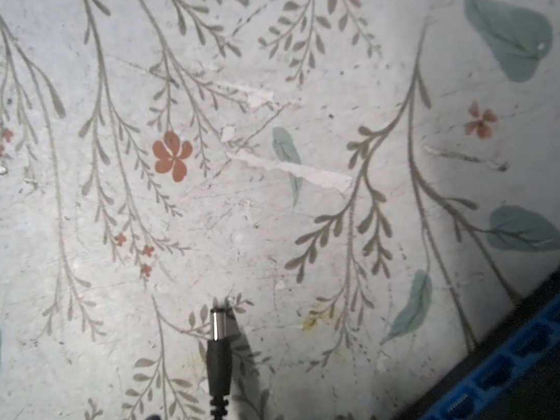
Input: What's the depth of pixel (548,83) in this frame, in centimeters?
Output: 12.5
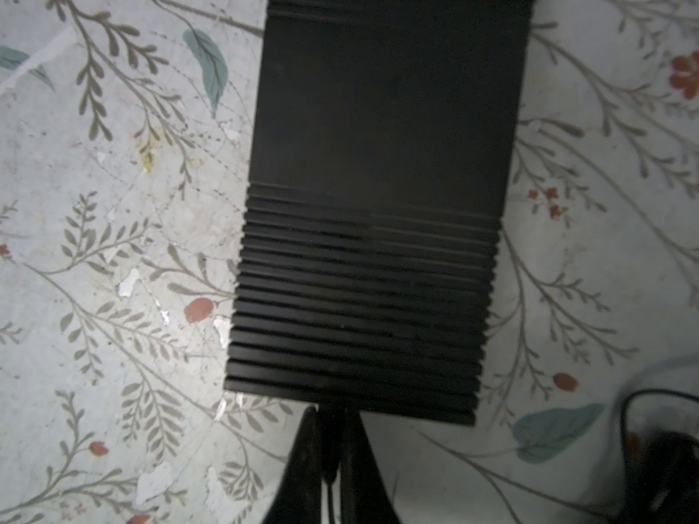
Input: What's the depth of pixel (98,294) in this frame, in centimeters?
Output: 9.9
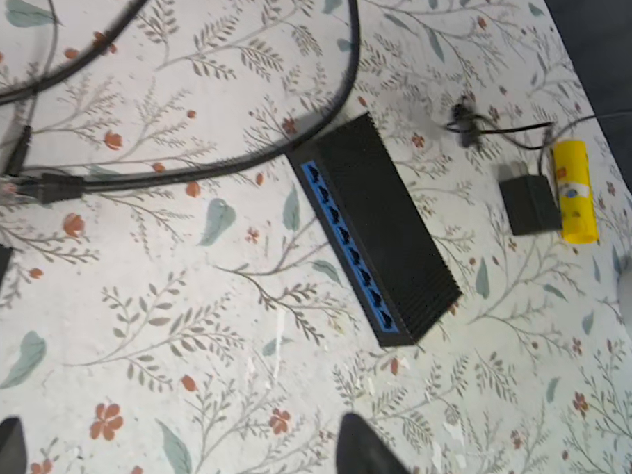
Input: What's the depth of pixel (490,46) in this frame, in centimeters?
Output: 55.4
